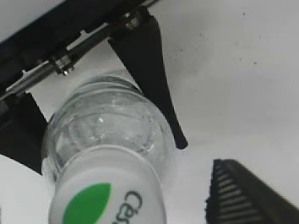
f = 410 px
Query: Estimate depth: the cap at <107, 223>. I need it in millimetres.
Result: 106 mm
